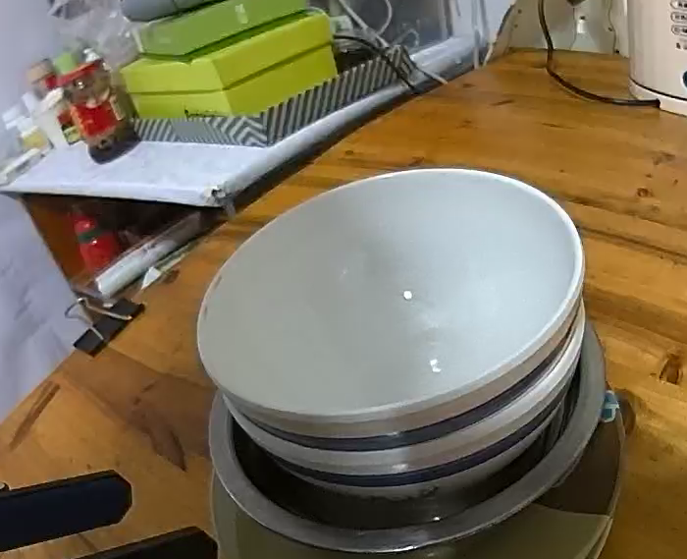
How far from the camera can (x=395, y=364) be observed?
0.20 meters

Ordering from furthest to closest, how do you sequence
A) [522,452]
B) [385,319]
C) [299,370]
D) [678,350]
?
[678,350] → [385,319] → [299,370] → [522,452]

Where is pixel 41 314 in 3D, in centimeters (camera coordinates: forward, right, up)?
(111.1, -60.5, -3.7)

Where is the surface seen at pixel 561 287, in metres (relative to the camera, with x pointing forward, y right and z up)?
(0.151, 0.056, 0.000)

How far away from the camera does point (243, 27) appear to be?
0.60 meters

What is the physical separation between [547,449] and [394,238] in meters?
0.09

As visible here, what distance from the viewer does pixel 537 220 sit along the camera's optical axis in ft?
0.58

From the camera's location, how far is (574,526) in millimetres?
156

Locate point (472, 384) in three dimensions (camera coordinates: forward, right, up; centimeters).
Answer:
(12.5, 2.7, -2.2)

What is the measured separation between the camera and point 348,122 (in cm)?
64.2

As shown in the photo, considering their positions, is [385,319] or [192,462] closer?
[385,319]

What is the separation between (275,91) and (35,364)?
2.664 ft

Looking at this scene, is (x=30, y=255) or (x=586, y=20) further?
(x=30, y=255)

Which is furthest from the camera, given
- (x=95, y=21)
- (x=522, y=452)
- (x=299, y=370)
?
(x=95, y=21)

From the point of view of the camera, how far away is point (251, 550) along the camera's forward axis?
0.591 feet

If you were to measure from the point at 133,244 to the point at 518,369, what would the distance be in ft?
3.45

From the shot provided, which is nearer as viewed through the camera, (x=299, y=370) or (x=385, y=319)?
(x=299, y=370)

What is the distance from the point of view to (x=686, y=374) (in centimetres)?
23.1

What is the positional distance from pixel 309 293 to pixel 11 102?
104.1 centimetres

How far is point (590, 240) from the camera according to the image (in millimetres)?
329

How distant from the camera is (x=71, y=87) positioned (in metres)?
0.69

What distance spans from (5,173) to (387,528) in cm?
100.5

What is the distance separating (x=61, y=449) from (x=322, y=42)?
501 mm
